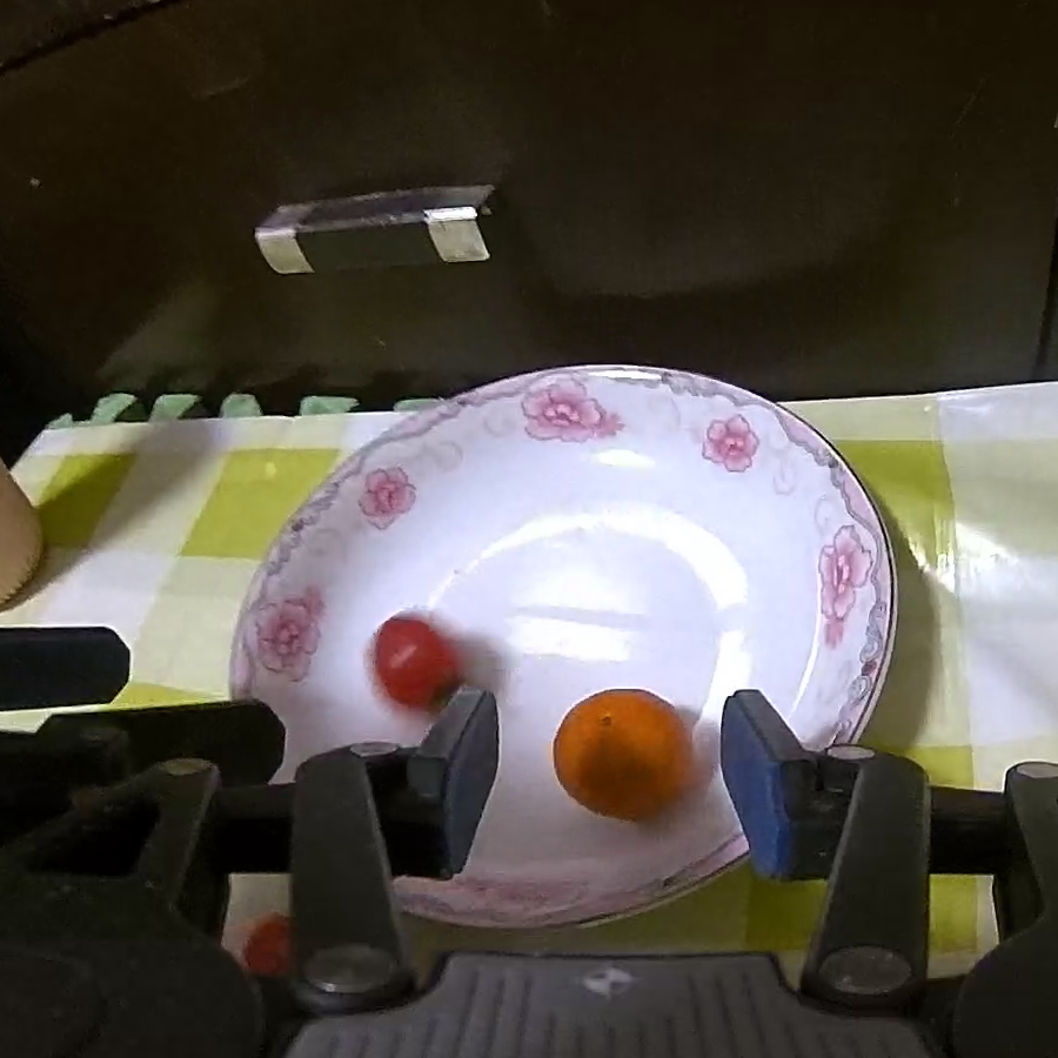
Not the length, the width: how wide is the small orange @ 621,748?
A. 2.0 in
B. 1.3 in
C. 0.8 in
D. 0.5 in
B
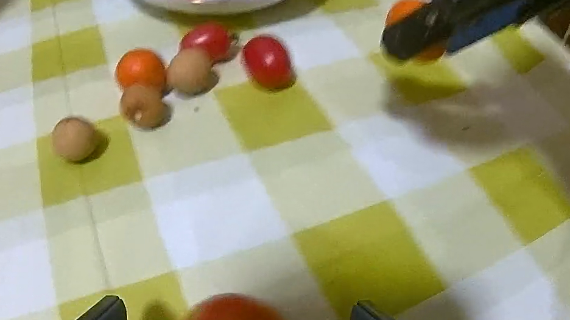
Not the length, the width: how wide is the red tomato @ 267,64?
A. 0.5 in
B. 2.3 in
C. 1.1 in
C
